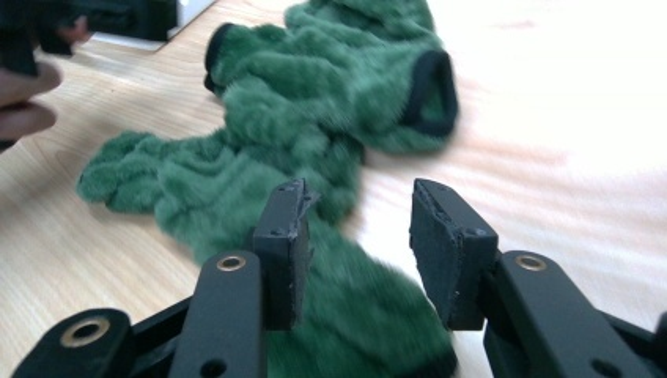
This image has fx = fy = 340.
What's the camera-distance offset of the point at [191, 139] beyond the point at [285, 109] in millimetres?
Answer: 31 millimeters
does the point at [156, 342] sit closer to the lens than the fleece at [315, 118] does
Answer: yes
Depth of the black-trimmed cuff at [428, 90] from the viewer in millimetres?
Answer: 175 millimeters
Which one is closer up, the point at [35, 70] or the point at [631, 175]?
Answer: the point at [631, 175]
How far is the point at [106, 77] from where the picture was taken in millimetres?
Answer: 336 millimeters
Distance between the point at [106, 77] and the black-trimmed cuff at [428, 90] please
Report lengths in millimetres.
Answer: 323 millimeters
Looking at this photo, what's the depth of the point at [390, 301] in millimetres?
Answer: 104 millimeters
Please determine how far apart the point at [35, 70] and the fleece at [315, 118] are. Report lengths in millimetres.
Answer: 154 millimeters
